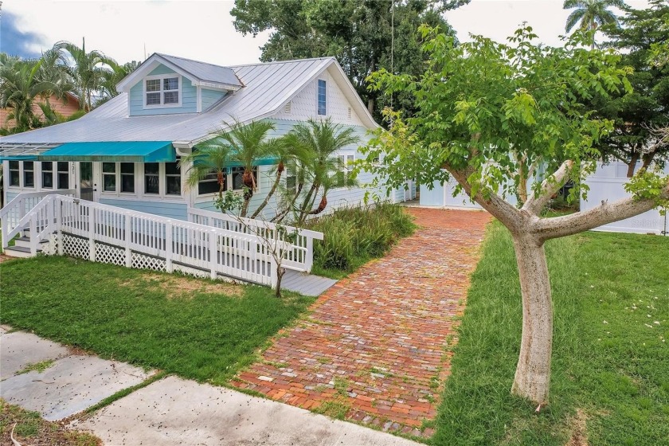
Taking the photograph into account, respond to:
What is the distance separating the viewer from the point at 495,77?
16.3 feet

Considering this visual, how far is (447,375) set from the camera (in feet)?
21.2

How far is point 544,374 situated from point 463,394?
910 mm

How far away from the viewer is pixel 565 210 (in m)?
20.9

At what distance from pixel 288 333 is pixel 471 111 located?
15.5ft

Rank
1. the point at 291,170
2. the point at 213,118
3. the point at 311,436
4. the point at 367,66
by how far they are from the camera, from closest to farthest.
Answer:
the point at 311,436 < the point at 291,170 < the point at 213,118 < the point at 367,66

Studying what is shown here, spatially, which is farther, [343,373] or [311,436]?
[343,373]

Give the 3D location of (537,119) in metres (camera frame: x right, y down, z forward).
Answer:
(1.89, -0.97, 4.72)

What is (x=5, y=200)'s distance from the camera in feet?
54.8

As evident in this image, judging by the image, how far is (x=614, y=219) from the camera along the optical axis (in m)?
4.91

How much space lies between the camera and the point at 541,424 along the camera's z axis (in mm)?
5211

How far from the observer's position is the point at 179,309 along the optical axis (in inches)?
340

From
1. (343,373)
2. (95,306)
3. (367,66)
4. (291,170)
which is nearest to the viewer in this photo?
(343,373)

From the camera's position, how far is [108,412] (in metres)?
5.55

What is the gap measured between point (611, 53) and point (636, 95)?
53.3ft

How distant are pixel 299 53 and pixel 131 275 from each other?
25.7 m

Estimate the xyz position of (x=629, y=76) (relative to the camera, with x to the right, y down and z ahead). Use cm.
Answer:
(1144, -570, 1970)

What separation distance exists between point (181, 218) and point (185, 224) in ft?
7.36

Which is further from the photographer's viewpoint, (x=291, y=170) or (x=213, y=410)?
(x=291, y=170)

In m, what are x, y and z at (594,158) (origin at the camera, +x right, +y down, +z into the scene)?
(3.53, -0.88, 6.91)

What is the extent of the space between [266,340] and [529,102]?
5.09m

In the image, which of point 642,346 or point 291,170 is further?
point 291,170

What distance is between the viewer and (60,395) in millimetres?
5957
